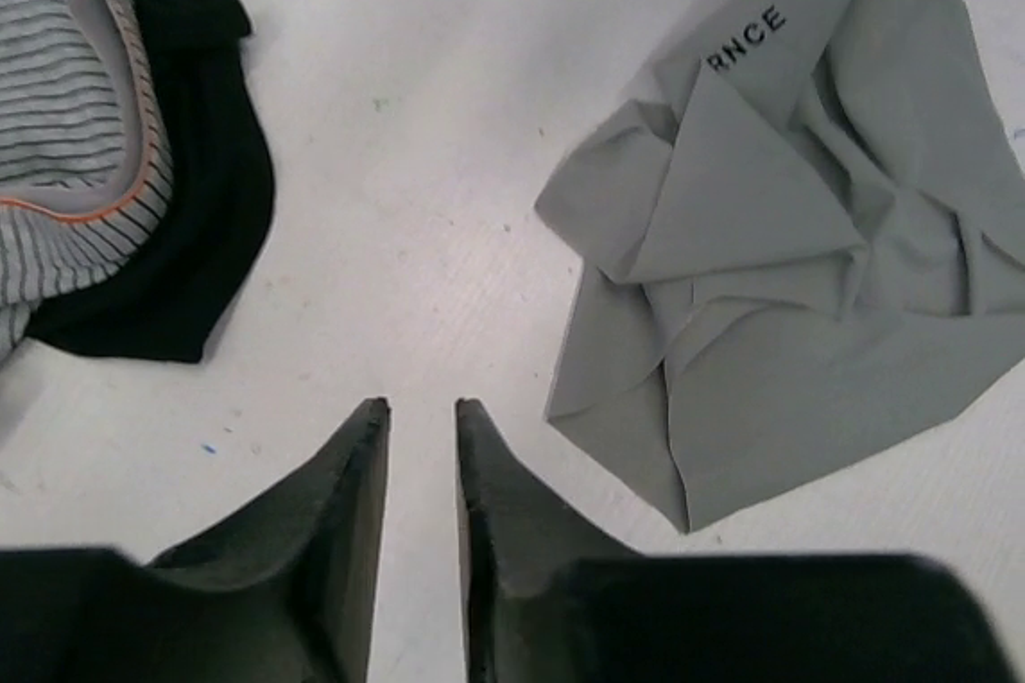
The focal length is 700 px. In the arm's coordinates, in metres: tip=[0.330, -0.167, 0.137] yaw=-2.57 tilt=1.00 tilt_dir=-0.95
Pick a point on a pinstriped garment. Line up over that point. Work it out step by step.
Pinstriped garment: at (27, 180)
Going straight down, the gripper lands at: (458, 408)
Gap right in the picture ≈ -0.153 m
Gap up in the picture ≈ 0.080 m
Picture right, in the arm's axes = (cos(yaw), sin(yaw)) = (cos(-2.57), sin(-2.57)) = (-0.841, -0.541)
Picture up, in the arm's axes = (-sin(yaw), cos(yaw)) = (0.541, -0.841)
Move = gap right × picture right + gap up × picture up = -0.153 × (-0.841, -0.541) + 0.080 × (0.541, -0.841) = (0.172, 0.015) m
Goal = tip + move = (0.330, -0.167) + (0.172, 0.015) = (0.502, -0.152) m
Distance to move = √(0.172² + 0.015²) = 0.173 m
Lined up to begin with (within 0.02 m)? 0.173 ≥ 0.02, so no
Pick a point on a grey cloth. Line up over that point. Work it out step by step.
Grey cloth: at (800, 233)
Going straight down, the gripper lands at: (458, 408)
Gap right in the picture ≈ 0.136 m
Gap up in the picture ≈ 0.069 m
Picture right, in the arm's axes = (cos(yaw), sin(yaw)) = (cos(-2.57), sin(-2.57)) = (-0.841, -0.541)
Picture up, in the arm's axes = (-sin(yaw), cos(yaw)) = (0.541, -0.841)
Move = gap right × picture right + gap up × picture up = 0.136 × (-0.841, -0.541) + 0.069 × (0.541, -0.841) = (-0.077, -0.132) m
Goal = tip + move = (0.330, -0.167) + (-0.077, -0.132) = (0.253, -0.299) m
Distance to move = √((-0.077)² + (-0.132)²) = 0.153 m
Lined up to begin with (within 0.02 m)? 0.153 ≥ 0.02, so no
